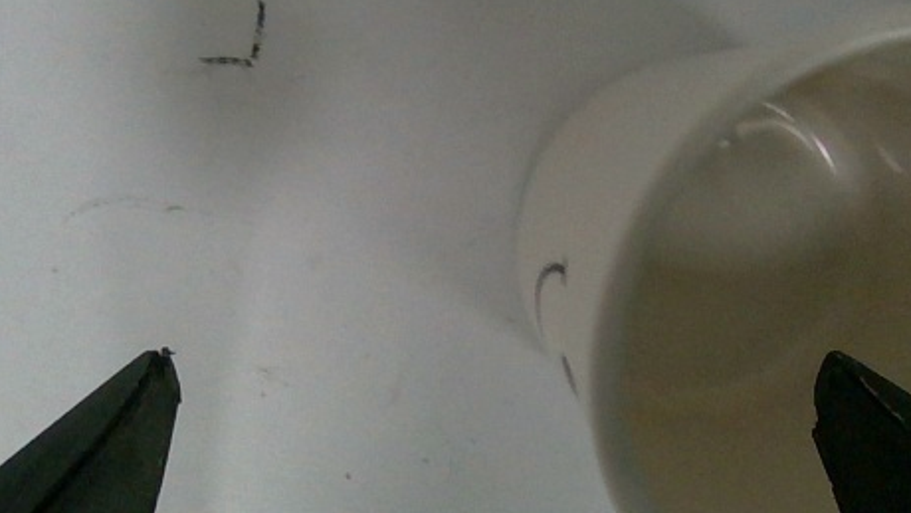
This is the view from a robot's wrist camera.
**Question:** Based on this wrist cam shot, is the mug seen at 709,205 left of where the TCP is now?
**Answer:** no

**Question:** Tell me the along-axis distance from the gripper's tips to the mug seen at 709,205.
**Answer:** 0.079m

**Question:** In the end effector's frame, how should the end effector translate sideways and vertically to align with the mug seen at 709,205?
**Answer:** 0.062m right, then 0.028m down

